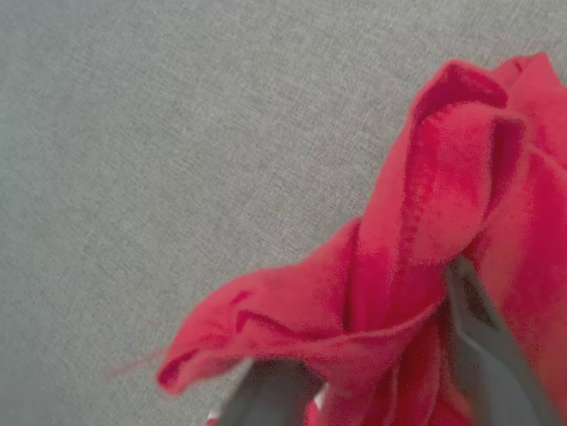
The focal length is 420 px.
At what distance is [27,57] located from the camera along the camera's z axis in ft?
0.86

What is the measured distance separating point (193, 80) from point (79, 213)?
3.32 inches

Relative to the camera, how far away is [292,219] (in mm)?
172

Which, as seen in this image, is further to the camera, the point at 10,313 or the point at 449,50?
the point at 10,313

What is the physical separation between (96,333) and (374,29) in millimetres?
182

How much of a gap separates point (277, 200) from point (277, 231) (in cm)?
1.2

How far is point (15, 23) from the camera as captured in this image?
0.900ft

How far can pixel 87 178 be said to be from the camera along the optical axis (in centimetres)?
22.6

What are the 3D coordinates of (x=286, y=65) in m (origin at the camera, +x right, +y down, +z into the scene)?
(0.002, -0.063, 0.185)

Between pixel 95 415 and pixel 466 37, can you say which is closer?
pixel 466 37

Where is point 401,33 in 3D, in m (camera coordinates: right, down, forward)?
(0.047, -0.073, 0.164)

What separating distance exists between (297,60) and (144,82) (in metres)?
0.08

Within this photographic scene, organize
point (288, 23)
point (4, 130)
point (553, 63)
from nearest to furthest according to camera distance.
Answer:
1. point (553, 63)
2. point (288, 23)
3. point (4, 130)

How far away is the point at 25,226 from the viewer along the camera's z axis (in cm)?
24.7

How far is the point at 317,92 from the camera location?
0.18m

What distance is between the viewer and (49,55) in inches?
9.98

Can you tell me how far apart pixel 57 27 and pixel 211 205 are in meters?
0.15

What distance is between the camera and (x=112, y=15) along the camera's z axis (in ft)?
0.78

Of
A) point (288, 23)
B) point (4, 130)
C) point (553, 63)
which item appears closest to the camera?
point (553, 63)

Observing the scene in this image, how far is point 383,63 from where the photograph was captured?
0.17m

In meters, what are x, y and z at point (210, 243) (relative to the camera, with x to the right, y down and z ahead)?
(-0.029, 0.012, 0.188)

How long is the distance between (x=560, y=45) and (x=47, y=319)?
0.847 feet

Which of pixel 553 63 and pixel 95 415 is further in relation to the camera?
pixel 95 415
